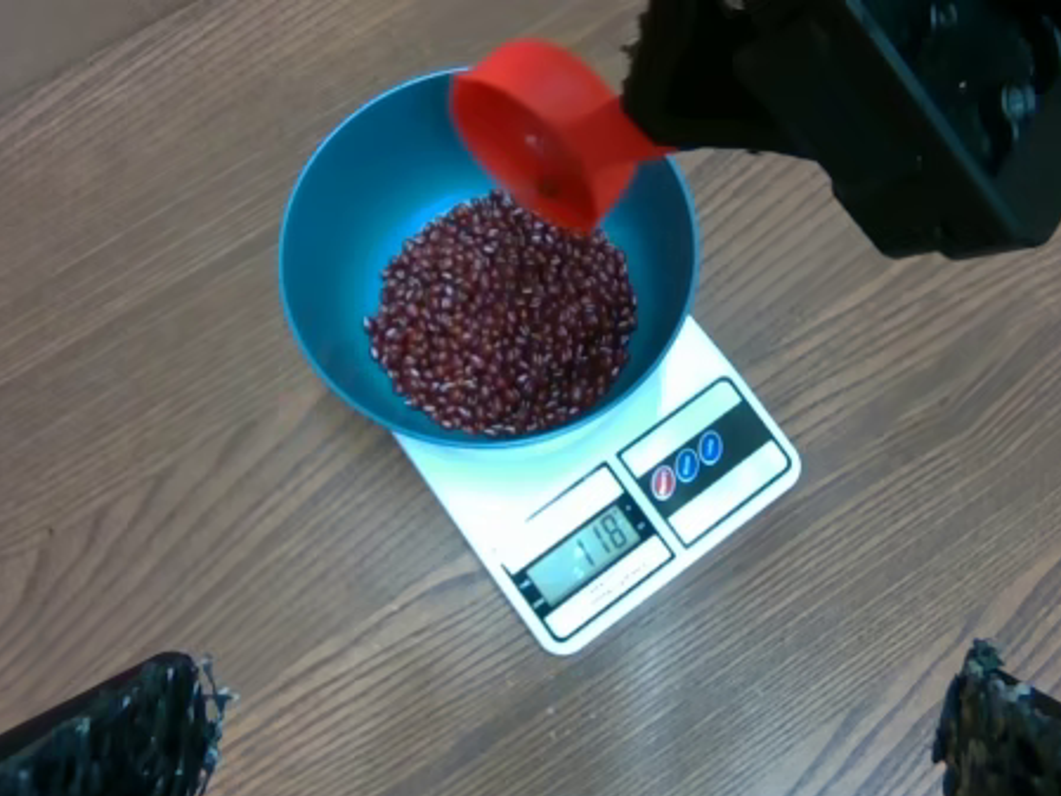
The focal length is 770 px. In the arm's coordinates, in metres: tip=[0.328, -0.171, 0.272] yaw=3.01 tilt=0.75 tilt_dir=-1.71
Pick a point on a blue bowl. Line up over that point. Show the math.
Blue bowl: at (388, 173)
Going straight down, the gripper lands at: (573, 668)
Gap right in the picture: about -0.087 m
Gap up in the picture: about 0.213 m
Picture right, in the arm's axes = (cos(yaw), sin(yaw)) = (cos(3.01), sin(3.01)) = (-0.991, 0.131)
Picture up, in the arm's axes = (-sin(yaw), cos(yaw)) = (-0.131, -0.991)
Move = gap right * picture right + gap up * picture up = -0.087 * (-0.991, 0.131) + 0.213 * (-0.131, -0.991) = (0.058, -0.222) m
New position = tip + move = (0.328, -0.171) + (0.058, -0.222) = (0.386, -0.393) m
Length of the move = sqrt(0.058^2 + (-0.222)^2) = 0.229 m
Lined up before moving (within 0.02 m)? 0.229 >= 0.02, so no
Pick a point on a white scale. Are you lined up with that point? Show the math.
White scale: at (594, 509)
Going straight down, the gripper lands at: (573, 668)
Gap right in the picture: about 0.009 m
Gap up in the picture: about 0.072 m
Picture right, in the arm's axes = (cos(yaw), sin(yaw)) = (cos(3.01), sin(3.01)) = (-0.991, 0.131)
Picture up, in the arm's axes = (-sin(yaw), cos(yaw)) = (-0.131, -0.991)
Move = gap right * picture right + gap up * picture up = 0.009 * (-0.991, 0.131) + 0.072 * (-0.131, -0.991) = (-0.018, -0.070) m
New position = tip + move = (0.328, -0.171) + (-0.018, -0.070) = (0.310, -0.241) m
Length of the move = sqrt((-0.018)^2 + (-0.070)^2) = 0.072 m
Lined up (within 0.02 m)? 0.072 >= 0.02, so no
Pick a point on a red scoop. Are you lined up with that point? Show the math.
Red scoop: at (551, 138)
Going straight down, the gripper lands at: (573, 668)
Gap right in the picture: about -0.009 m
Gap up in the picture: about 0.152 m
Picture right, in the arm's axes = (cos(yaw), sin(yaw)) = (cos(3.01), sin(3.01)) = (-0.991, 0.131)
Picture up, in the arm's axes = (-sin(yaw), cos(yaw)) = (-0.131, -0.991)
Move = gap right * picture right + gap up * picture up = -0.009 * (-0.991, 0.131) + 0.152 * (-0.131, -0.991) = (-0.011, -0.152) m
New position = tip + move = (0.328, -0.171) + (-0.011, -0.152) = (0.317, -0.323) m
Length of the move = sqrt((-0.011)^2 + (-0.152)^2) = 0.152 m
Lined up (within 0.02 m)? 0.152 >= 0.02, so no
